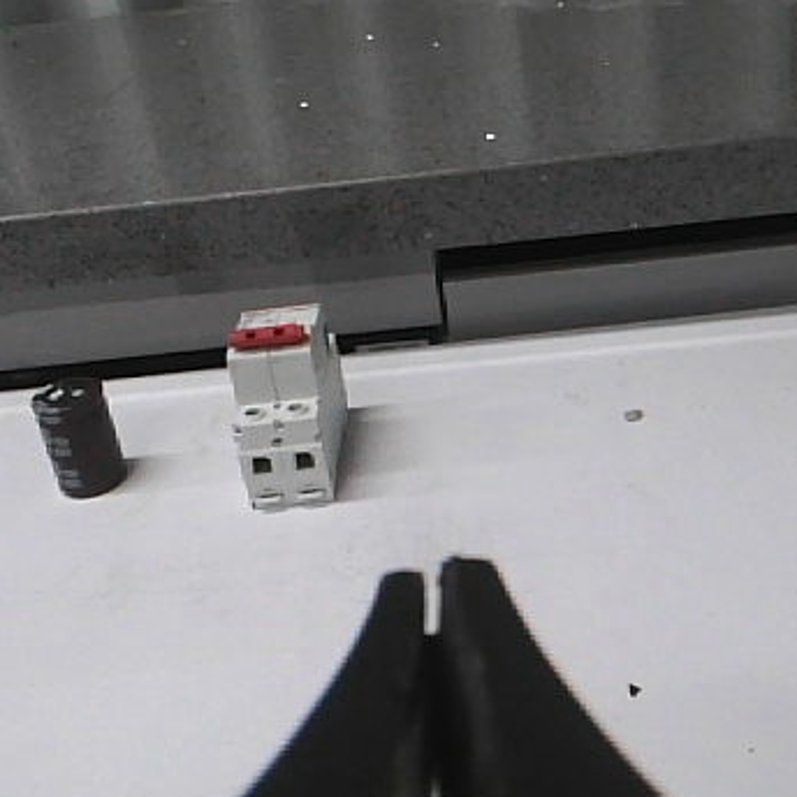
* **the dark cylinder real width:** 3 cm
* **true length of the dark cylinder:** 5 cm
